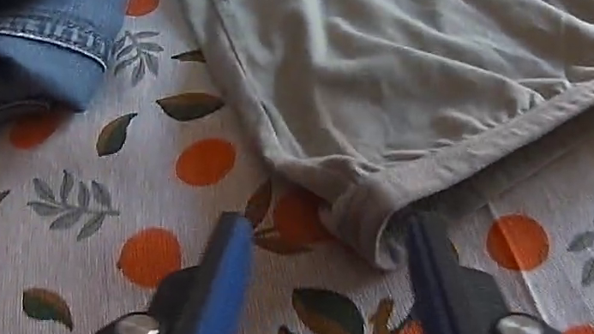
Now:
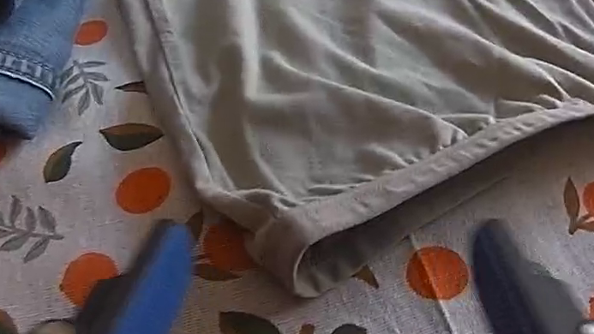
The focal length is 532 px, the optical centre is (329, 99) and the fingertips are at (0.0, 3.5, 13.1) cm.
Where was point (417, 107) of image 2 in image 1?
[492, 71]
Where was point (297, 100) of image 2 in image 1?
[367, 65]
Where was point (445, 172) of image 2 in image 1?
[527, 136]
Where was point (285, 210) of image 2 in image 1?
[367, 175]
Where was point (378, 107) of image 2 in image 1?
[452, 71]
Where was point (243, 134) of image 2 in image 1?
[313, 101]
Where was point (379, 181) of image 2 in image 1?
[460, 145]
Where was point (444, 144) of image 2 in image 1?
[523, 108]
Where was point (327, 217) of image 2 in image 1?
[411, 182]
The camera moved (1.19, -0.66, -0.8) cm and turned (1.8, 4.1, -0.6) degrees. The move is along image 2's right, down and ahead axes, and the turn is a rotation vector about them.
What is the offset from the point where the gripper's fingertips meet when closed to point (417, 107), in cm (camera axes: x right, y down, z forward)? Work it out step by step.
In image 1: (492, 71)
Lens distortion: too large to triangulate
Depth: about 20.8 cm
Right of the camera = (x - centre x) * depth / focal length = (417 - 329) * 20.8 / 532 = 3.4 cm
Down from the camera = (y - centre y) * depth / focal length = (107 - 99) * 20.8 / 532 = 0.3 cm
From the fingertips = (right, down, depth) - fingertips = (3.4, 0.3, 20.8) - (0.0, 3.5, 13.1) = (3.4, -3.2, 7.7) cm
Would closing now pinch that exact spot? no
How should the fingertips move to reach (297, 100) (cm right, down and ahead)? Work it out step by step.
In image 1: (367, 65)
Lens distortion: small
Without the rotation = (367, 65) rotated by (-1.8, -4.1, 0.6) degrees = (329, 82)
Shift in x = 329 - 297 = 32 px
Pixels from centre = 329 - 329 = 0 px
Depth = (focal length * move right - pixels from centre * move ahead) / shift = (532 * 1.19 - 0 * (-0.8)) / 32 = (633.08 - 0) / 32 = 633.08 / 32 = 19.8 cm
Right of the camera = (x - centre x) * depth / focal length = (297 - 329) * 19.8 / 532 = -1.2 cm
Down from the camera = (y - centre y) * depth / focal length = (100 - 99) * 19.8 / 532 = 0.0 cm
From the fingertips = (right, down, depth) - fingertips = (-1.2, 0.0, 19.8) - (0.0, 3.5, 13.1) = (-1.2, -3.5, 6.7) cm
Would closing now pinch that exact spot? no
